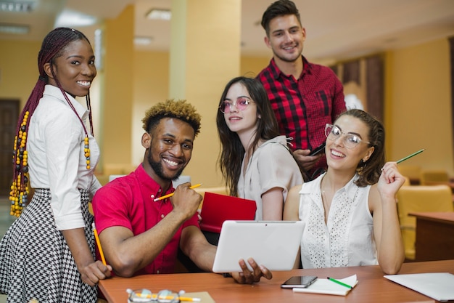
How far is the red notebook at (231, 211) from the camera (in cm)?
246.1
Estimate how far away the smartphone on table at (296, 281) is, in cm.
190.3
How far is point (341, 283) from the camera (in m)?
1.893
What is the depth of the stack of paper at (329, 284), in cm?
184.5
